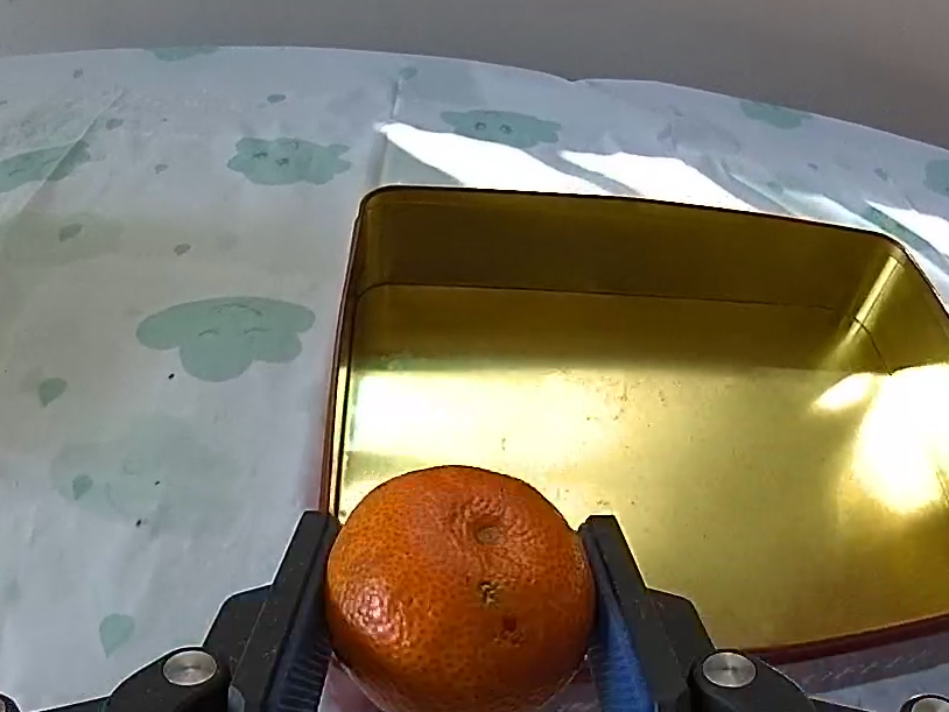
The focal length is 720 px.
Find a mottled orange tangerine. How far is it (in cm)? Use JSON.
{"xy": [458, 596], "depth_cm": 9.1}
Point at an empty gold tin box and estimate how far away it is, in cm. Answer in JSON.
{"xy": [686, 418], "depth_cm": 25.8}
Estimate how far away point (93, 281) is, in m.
0.282
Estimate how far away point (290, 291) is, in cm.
28.7
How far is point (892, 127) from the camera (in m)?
0.587
